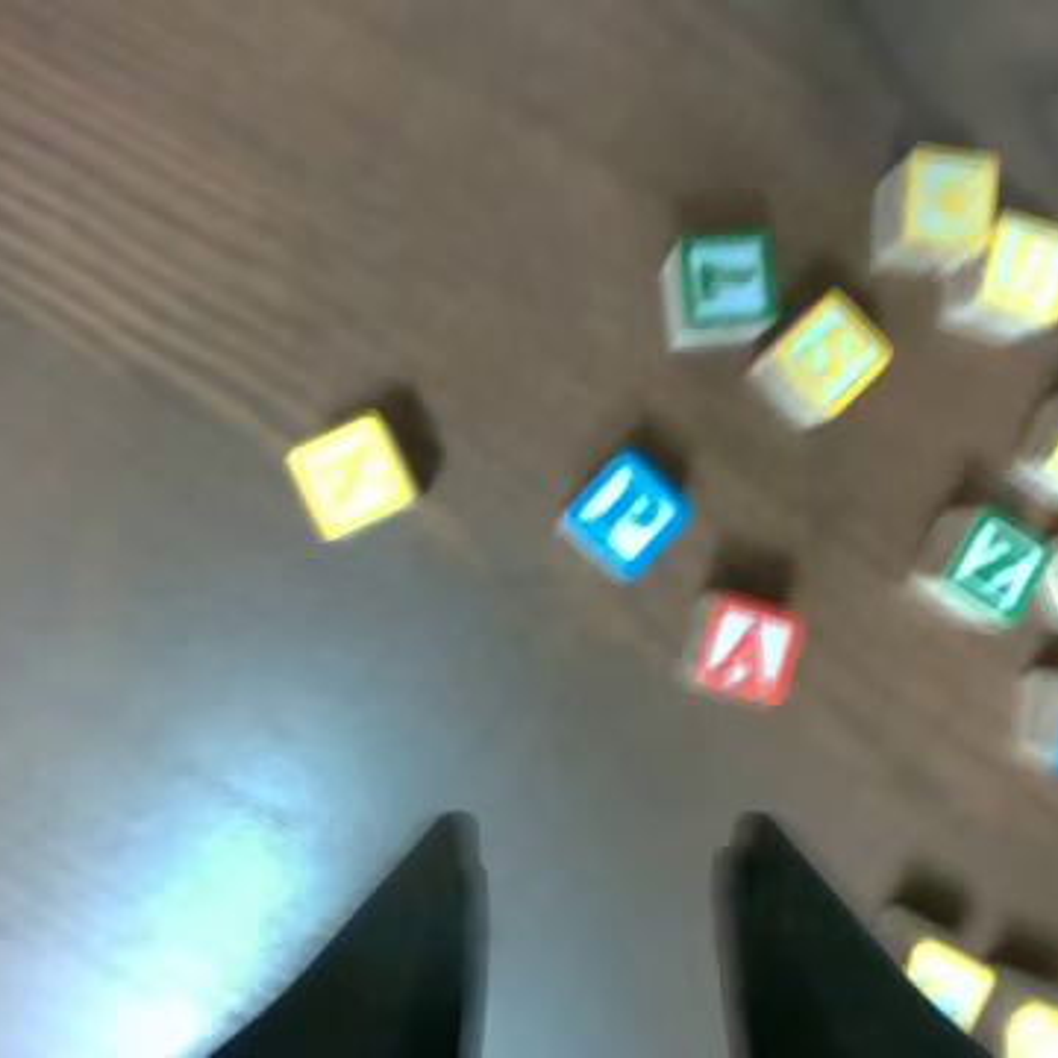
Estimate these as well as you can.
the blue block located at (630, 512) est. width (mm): 35
